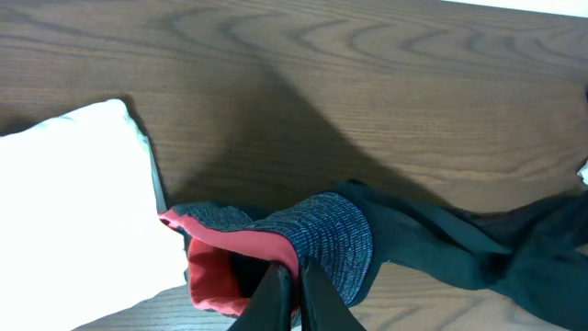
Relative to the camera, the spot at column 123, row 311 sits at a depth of 0.358 m.
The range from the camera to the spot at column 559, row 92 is 0.585 m.
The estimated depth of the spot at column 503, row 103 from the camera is 0.549 m.
